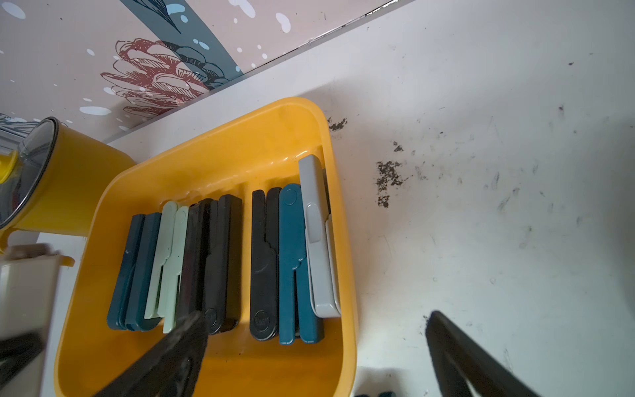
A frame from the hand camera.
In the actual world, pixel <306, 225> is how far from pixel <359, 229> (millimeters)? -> 55
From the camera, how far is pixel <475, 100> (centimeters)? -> 21.5
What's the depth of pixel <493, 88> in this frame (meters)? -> 0.212
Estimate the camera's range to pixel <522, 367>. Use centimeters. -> 15.3
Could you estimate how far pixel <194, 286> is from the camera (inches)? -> 9.5
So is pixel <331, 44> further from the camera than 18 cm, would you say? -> Yes
